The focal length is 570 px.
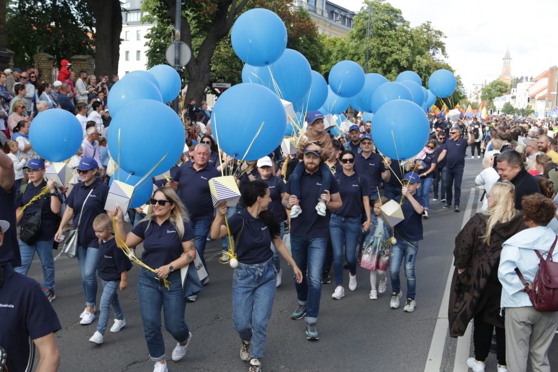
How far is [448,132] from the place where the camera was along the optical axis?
24062 mm

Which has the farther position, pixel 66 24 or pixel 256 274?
pixel 66 24

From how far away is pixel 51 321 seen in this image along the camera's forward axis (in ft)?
8.84

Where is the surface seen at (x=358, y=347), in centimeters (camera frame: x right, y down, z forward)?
(78, 157, 552)

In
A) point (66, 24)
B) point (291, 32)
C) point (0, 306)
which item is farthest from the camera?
point (291, 32)

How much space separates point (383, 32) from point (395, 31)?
49.9 inches

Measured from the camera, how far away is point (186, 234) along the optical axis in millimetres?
4852

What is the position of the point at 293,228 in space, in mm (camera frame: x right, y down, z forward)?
(150, 440, 5852)

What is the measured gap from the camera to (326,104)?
1316 cm

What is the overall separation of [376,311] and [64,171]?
4.10 metres

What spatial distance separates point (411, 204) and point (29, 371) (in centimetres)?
468

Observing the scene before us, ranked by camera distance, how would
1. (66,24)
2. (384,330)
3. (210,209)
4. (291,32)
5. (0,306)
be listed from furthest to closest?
(291,32)
(66,24)
(210,209)
(384,330)
(0,306)

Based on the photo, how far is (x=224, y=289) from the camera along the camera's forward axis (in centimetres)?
730

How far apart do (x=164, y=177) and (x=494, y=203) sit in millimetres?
3931

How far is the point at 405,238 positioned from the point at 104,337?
3.41m

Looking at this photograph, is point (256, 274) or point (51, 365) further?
point (256, 274)

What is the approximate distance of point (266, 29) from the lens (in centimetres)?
809

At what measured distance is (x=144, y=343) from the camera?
5539 millimetres

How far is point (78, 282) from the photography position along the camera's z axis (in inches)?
294

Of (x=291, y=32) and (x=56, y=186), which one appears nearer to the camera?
(x=56, y=186)

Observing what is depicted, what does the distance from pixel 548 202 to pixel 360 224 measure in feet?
10.0

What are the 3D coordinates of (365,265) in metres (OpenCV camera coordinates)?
(1.06, 0.97, 6.92)

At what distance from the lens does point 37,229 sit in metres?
6.39
